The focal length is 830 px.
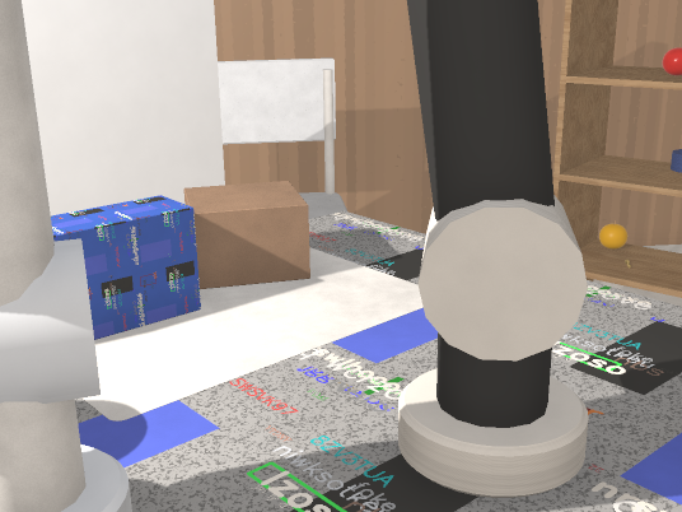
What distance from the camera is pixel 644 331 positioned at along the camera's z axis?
724 mm

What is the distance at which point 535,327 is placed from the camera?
46.6cm

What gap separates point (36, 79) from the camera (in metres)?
1.10

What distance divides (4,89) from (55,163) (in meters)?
0.83

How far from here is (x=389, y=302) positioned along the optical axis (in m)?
0.80

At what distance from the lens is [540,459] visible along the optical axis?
1.596ft

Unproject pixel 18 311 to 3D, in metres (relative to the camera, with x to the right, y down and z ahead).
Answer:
(-0.150, 0.026, 0.384)

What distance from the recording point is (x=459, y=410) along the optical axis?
0.51 m

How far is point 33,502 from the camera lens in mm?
419

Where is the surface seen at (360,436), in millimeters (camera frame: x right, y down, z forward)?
(13, 122, 565)

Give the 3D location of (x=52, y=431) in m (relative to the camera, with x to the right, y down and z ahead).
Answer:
(-0.145, 0.088, 0.417)

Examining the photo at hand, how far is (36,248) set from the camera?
15.28 inches

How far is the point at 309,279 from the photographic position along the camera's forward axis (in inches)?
33.85
